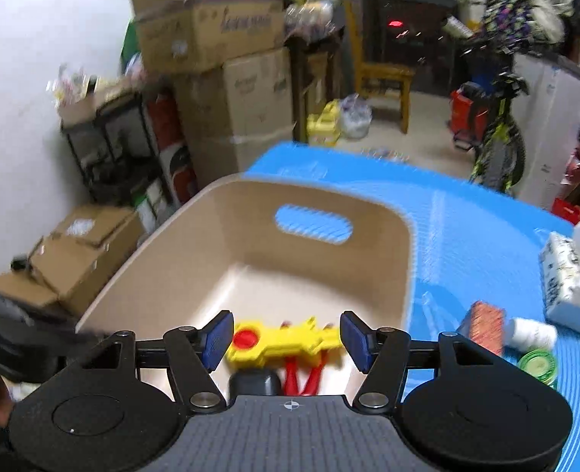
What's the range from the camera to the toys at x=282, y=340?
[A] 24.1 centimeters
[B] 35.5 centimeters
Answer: A
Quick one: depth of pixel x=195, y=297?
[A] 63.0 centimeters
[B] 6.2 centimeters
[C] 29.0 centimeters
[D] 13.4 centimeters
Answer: C
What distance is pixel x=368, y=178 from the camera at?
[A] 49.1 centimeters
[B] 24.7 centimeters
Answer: A
